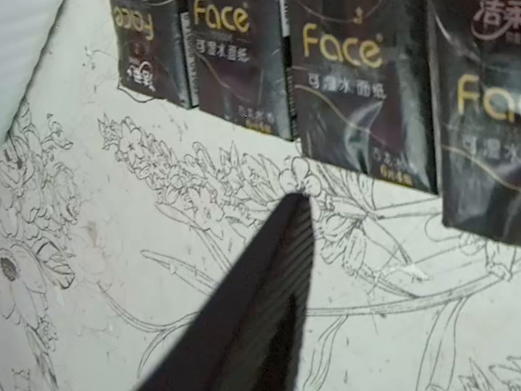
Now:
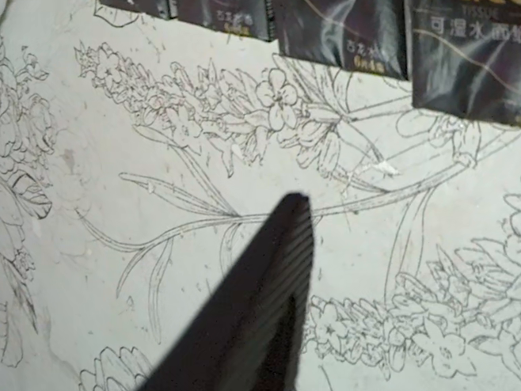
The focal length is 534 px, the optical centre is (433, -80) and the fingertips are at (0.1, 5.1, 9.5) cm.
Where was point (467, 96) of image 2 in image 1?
[502, 220]
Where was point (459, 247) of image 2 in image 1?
[494, 364]
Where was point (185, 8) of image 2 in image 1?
[206, 99]
